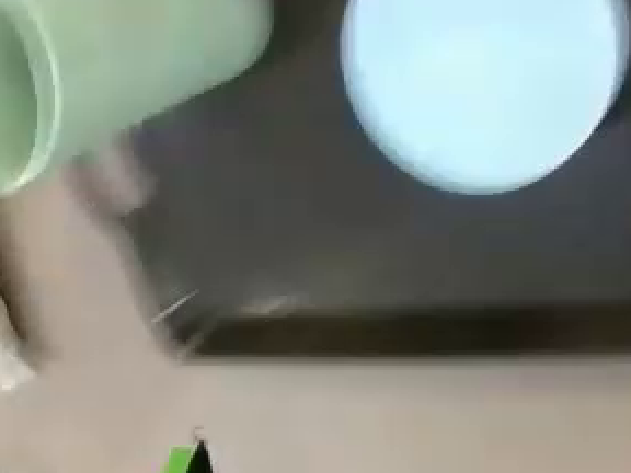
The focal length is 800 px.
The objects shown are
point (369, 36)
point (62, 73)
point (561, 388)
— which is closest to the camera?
point (62, 73)

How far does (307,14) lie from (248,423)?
28.5 centimetres

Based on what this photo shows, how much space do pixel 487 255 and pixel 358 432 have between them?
16.3cm

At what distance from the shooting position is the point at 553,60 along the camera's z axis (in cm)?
28.8

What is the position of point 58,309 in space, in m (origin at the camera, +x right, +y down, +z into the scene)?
(-0.204, 0.056, 0.604)

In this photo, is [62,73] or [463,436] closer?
[62,73]

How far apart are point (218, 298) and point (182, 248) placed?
3.9 centimetres

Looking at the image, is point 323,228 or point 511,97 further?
point 323,228

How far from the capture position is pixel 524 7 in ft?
0.94

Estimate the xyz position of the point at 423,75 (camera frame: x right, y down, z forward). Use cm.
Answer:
(4.4, -6.6, 31.9)

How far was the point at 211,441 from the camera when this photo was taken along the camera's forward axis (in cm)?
56.9

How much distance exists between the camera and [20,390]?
0.69 meters

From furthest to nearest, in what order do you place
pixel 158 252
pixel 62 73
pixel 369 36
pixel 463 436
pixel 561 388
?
pixel 158 252
pixel 463 436
pixel 561 388
pixel 369 36
pixel 62 73

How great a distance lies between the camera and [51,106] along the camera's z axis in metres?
0.29

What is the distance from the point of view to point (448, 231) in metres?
0.40

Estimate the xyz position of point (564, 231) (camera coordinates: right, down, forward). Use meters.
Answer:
(0.119, -0.003, 0.370)

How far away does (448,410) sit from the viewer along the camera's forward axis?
1.482ft

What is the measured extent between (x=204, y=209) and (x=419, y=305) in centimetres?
14.5

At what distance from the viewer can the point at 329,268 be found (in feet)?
1.48

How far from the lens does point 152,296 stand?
51.2 cm

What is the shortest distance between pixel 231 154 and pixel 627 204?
0.22 m

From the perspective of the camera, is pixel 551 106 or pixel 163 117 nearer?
pixel 551 106

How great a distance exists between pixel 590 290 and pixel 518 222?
0.05 meters
